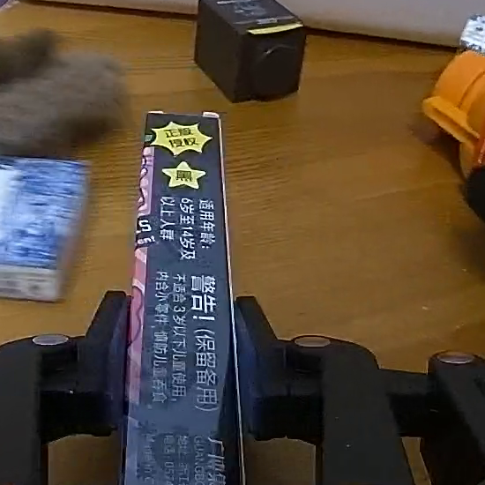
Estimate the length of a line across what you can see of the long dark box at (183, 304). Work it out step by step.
Real size ~ 2.2 cm
Endpoints: (130, 304), (232, 304)
Size in the image = 232 - 130 = 102 px
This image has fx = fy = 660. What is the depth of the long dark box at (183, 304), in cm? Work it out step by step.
Distance from the camera = focal length * real size / size in the image = 660 * 2.2 / 102 = 14.2 cm
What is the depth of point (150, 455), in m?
0.113
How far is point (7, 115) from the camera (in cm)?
21.7
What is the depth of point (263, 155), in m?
0.242
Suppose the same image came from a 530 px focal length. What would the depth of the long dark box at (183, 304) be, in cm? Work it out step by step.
Distance from the camera = focal length * real size / size in the image = 530 * 2.2 / 102 = 11.4 cm
